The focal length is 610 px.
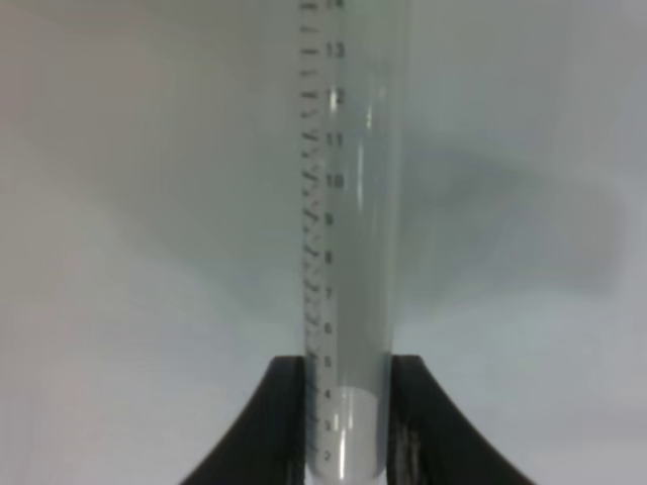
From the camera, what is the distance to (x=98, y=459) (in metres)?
0.169

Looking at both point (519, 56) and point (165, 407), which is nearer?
point (519, 56)

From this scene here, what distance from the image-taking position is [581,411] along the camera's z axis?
0.157 m

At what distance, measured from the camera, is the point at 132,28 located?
0.466 ft

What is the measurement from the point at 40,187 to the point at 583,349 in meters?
0.141

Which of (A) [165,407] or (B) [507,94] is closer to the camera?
(B) [507,94]

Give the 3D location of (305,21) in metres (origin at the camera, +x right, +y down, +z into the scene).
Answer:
(-0.003, -0.051, 0.138)

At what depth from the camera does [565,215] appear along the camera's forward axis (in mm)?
146

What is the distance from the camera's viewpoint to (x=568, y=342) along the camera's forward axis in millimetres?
153

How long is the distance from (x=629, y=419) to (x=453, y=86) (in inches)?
3.76

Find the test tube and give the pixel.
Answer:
(348, 253)

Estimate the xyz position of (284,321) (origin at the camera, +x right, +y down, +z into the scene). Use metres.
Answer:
(-0.009, 0.019, 0.156)

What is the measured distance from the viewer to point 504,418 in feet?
0.520

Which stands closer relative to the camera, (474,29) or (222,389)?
(474,29)

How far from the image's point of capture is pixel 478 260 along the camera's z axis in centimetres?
14.9

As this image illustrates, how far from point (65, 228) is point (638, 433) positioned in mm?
155

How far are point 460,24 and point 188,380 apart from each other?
111mm

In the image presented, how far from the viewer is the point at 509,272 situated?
15.0 centimetres
